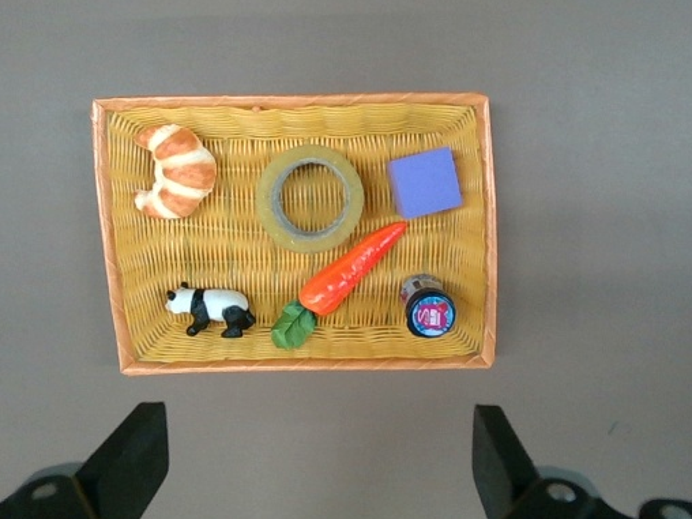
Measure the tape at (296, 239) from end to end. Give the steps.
True size ≈ 10.9 cm
Endpoints: (266, 228), (355, 169)
Size in the image = sqrt((355 - 266)^2 + (228 - 169)^2) = 107 px
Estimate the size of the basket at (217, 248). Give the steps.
True size ≈ 39.7 cm
Endpoints: (102, 236), (494, 229)
Size in the image = sqrt((494 - 102)^2 + (236 - 229)^2) = 392 px
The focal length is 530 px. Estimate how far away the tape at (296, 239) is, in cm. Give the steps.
Depth = focal length * true size / size in the image = 530 * 10.9 / 107 = 54.0 cm
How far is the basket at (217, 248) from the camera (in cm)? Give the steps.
Depth = focal length * true size / size in the image = 530 * 39.7 / 392 = 53.7 cm
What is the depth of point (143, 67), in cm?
57.4
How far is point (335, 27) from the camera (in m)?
0.573
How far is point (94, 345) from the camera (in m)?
0.612
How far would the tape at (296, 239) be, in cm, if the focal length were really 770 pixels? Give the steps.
Depth = focal length * true size / size in the image = 770 * 10.9 / 107 = 78.4 cm
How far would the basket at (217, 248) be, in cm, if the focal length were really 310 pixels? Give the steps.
Depth = focal length * true size / size in the image = 310 * 39.7 / 392 = 31.4 cm
